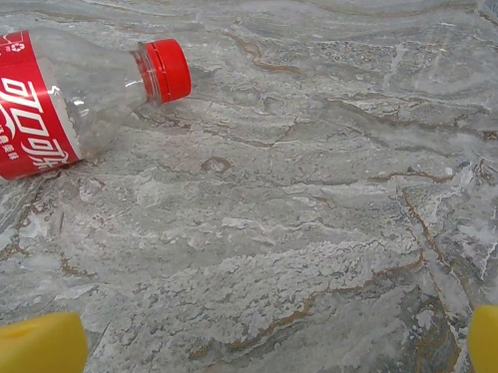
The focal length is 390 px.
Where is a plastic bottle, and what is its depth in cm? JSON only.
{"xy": [44, 98], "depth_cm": 15.6}
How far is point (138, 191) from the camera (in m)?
0.189
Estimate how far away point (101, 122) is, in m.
0.178
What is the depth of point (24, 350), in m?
0.073
